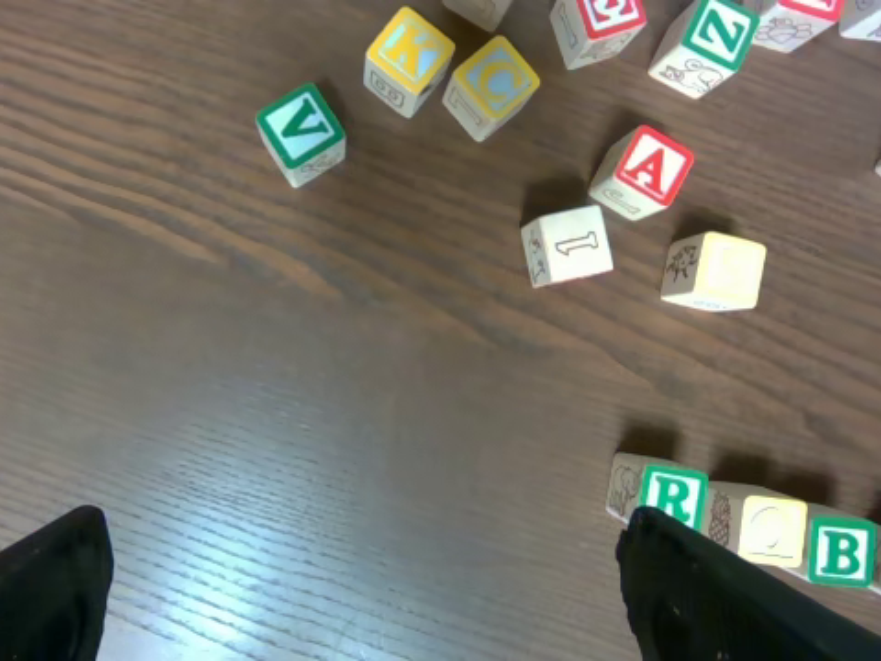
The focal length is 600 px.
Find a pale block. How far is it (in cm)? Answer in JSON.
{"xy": [566, 239], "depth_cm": 26.5}
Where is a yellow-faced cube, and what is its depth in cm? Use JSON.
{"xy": [713, 276], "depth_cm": 26.7}
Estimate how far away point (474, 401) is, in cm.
29.2
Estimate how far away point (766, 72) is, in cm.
30.2
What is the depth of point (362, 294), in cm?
29.2
